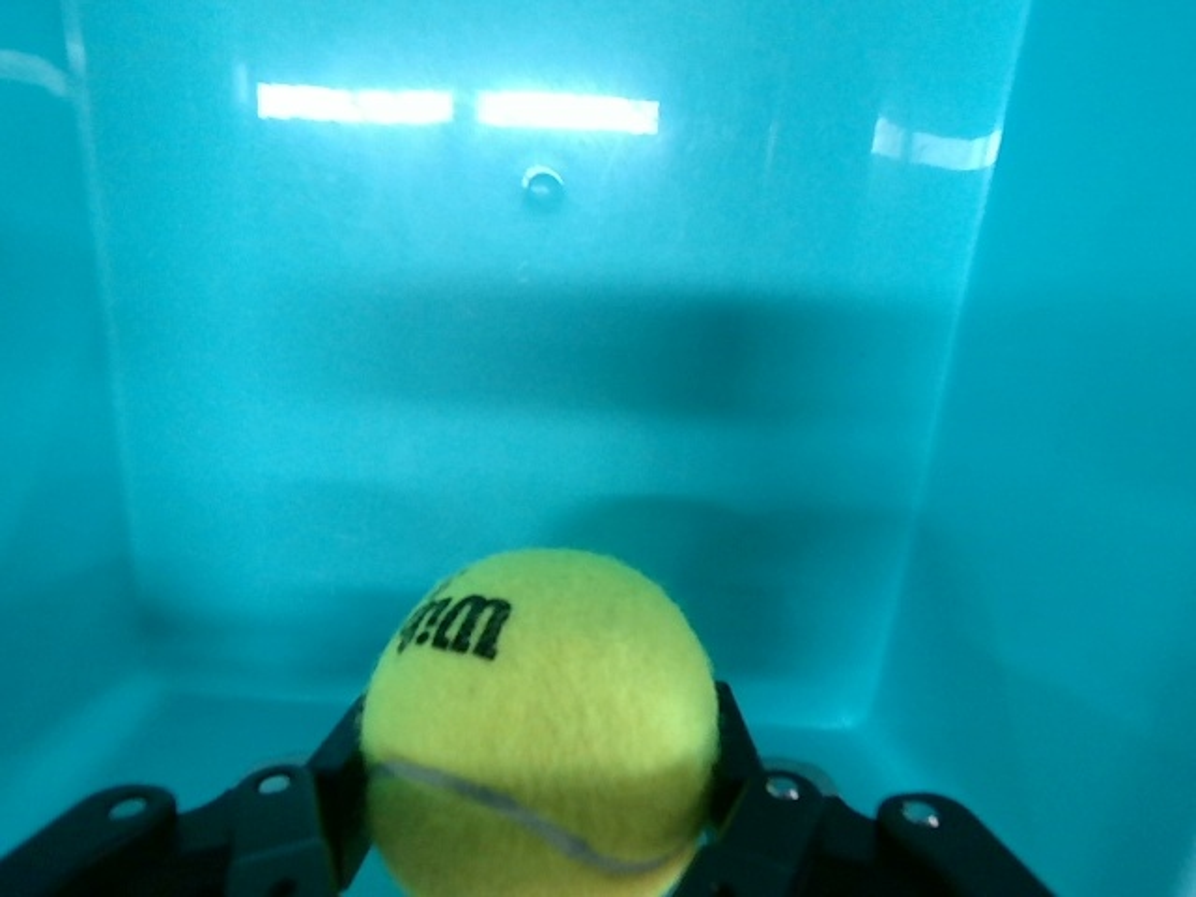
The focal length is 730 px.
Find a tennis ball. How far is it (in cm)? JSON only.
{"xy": [542, 709], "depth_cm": 10.7}
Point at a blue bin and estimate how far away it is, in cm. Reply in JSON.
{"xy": [791, 307], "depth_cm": 18.5}
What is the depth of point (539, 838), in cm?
10.5
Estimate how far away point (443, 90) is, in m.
0.167
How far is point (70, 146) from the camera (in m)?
0.162
